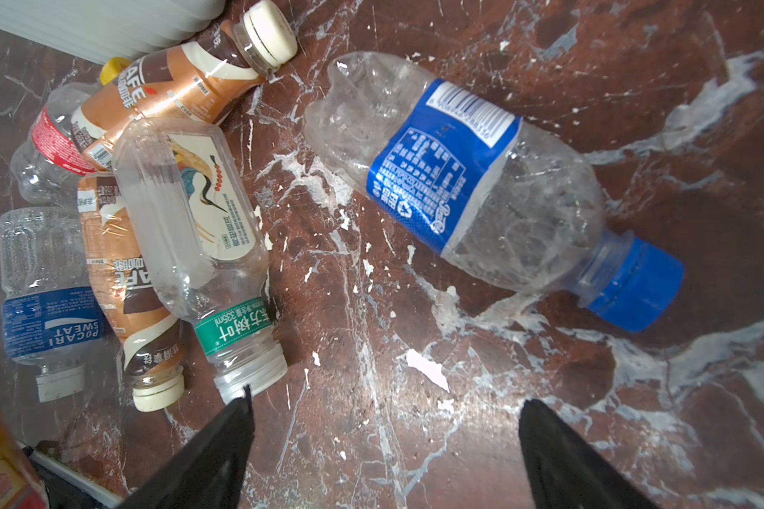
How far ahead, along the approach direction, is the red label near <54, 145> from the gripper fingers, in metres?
About 0.188 m
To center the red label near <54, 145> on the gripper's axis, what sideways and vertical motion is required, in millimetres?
253 mm to the left / 37 mm up
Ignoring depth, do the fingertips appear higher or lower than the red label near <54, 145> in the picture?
Lower
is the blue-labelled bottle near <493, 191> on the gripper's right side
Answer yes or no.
Yes
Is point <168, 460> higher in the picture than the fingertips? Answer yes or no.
No
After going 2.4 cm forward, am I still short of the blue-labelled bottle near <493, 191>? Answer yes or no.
Yes
